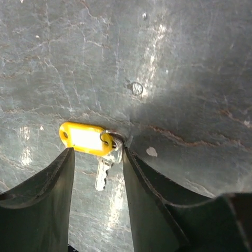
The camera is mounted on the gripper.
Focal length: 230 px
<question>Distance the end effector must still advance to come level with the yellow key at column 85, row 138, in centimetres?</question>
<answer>1.6 centimetres forward.</answer>
